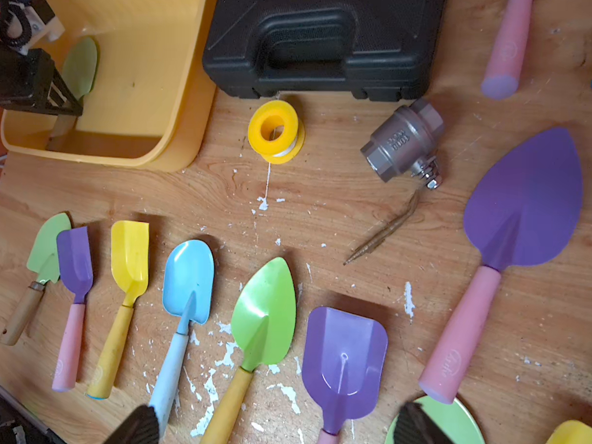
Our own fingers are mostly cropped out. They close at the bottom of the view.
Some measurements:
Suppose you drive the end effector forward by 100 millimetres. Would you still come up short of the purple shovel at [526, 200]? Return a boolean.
True
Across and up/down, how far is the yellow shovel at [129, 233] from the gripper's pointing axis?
Left: 19.6 centimetres, then down: 10.0 centimetres.
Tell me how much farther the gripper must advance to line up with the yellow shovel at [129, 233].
Approx. 31.9 centimetres.
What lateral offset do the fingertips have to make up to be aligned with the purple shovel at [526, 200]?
Right: 19.8 centimetres.
